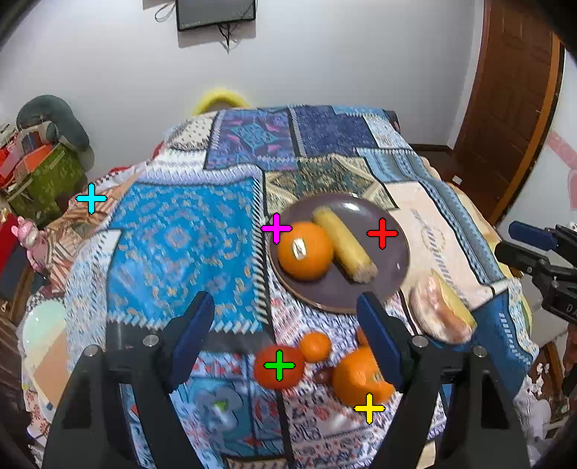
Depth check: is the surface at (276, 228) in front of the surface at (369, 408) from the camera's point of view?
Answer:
No.
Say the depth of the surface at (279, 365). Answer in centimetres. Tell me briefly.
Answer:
Somewhere near 17.8 centimeters.
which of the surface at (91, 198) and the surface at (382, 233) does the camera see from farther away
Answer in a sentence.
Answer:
The surface at (91, 198) is deeper.
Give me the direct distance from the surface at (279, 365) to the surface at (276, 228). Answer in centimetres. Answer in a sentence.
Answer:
They're about 18.2 centimeters apart.
